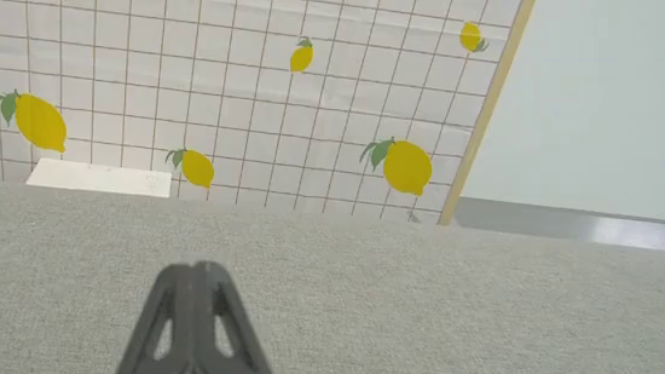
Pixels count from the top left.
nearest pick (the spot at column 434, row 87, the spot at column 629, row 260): the spot at column 629, row 260
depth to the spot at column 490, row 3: 92.2 cm
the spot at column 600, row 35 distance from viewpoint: 116.3 cm
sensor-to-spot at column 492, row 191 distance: 127.3 cm
